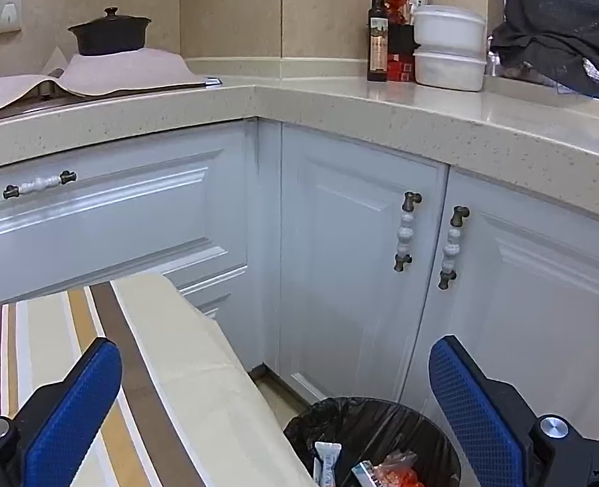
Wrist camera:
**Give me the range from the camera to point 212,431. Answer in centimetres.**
31.2

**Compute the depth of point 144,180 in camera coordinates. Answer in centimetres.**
65.8

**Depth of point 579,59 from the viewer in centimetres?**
71.2

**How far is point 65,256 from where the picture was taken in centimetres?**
59.9

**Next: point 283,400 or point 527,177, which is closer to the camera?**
point 527,177

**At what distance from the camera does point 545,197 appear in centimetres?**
40.9

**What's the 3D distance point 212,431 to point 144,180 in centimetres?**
47.5

